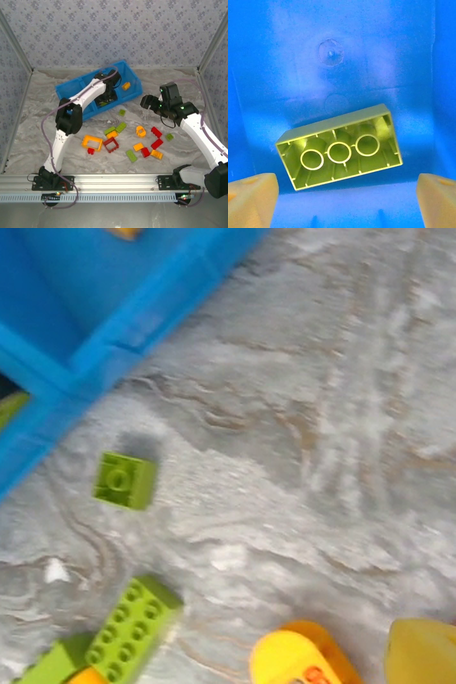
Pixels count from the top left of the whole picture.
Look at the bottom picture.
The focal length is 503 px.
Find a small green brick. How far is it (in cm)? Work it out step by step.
Location: (125, 479)
Endpoints: (97, 475), (154, 488)
Size in the image = √((154 - 97)² + (488 - 475)²) = 58 px
Physical size ≈ 3.8 cm
Depth = focal length · physical size / size in the image = 503 · 3.8 / 58 = 33.0 cm
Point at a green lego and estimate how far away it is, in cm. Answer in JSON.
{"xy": [132, 628], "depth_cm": 29.6}
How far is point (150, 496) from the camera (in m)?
0.324
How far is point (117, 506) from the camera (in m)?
0.311
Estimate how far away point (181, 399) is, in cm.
32.4
